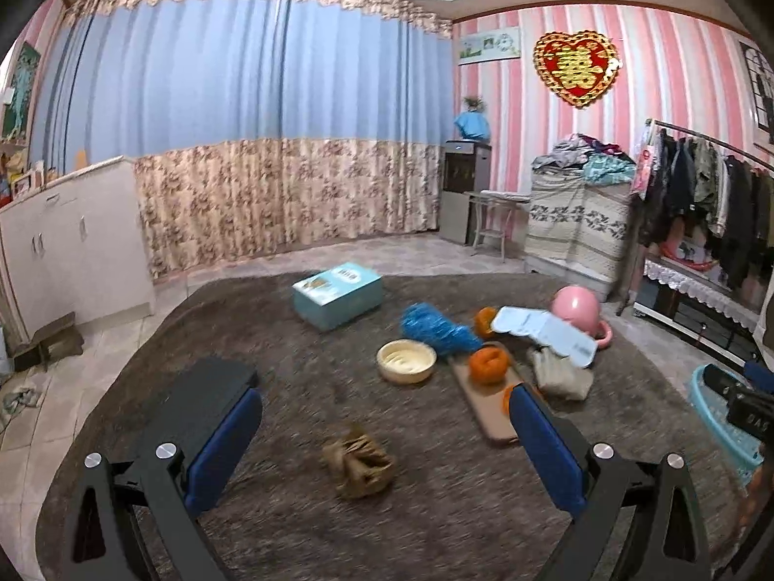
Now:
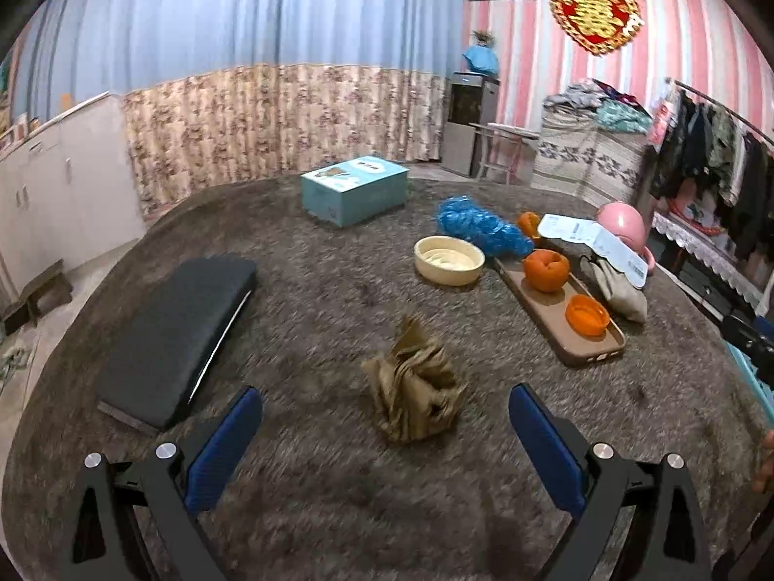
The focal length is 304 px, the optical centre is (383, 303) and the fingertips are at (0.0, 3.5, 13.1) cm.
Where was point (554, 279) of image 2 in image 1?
[491, 374]
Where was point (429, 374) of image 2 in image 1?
[362, 456]
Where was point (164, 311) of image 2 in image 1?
[186, 399]
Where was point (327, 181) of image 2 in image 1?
[312, 293]
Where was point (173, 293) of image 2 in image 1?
[191, 385]
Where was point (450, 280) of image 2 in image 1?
[404, 380]
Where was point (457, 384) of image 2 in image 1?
[385, 463]
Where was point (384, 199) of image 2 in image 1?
[361, 304]
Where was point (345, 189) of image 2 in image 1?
[326, 302]
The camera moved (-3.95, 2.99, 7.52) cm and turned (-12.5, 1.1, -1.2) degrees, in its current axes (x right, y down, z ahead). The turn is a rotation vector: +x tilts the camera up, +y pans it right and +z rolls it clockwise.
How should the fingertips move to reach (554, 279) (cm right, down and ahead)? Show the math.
In image 1: (491, 374)
Lens distortion: too large to triangulate
Depth by eye: about 22.5 cm
Right of the camera: about 14.3 cm
Down from the camera: about -2.0 cm
Offset = (right, down, depth) - fingertips = (14.3, -2.0, 22.5) - (0.0, 3.5, 13.1) = (14.3, -5.5, 9.4) cm
Would closing now pinch that exact spot? no
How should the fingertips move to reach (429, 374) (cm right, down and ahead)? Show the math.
In image 1: (362, 456)
Lens distortion: small
Corrected for the turn = (362, 456) rotated by (12.5, -1.1, 1.2) degrees = (356, 380)
Disparity in x = 356 - 429 = -73 px
Pixels from centre = 356 - 383 = -27 px
Depth = (focal length * move right - pixels from centre * move ahead) / disparity = (304 * (-3.95) - (-27) * 7.52) / (-73) = (-1200.8 - (-203.04)) / (-73) = -997.76 / (-73) = 13.7 cm
Right of the camera: about 2.2 cm
Down from the camera: about 3.3 cm
Offset = (right, down, depth) - fingertips = (2.2, 3.3, 13.7) - (0.0, 3.5, 13.1) = (2.2, -0.2, 0.6) cm
Would closing now pinch that exact spot? maybe
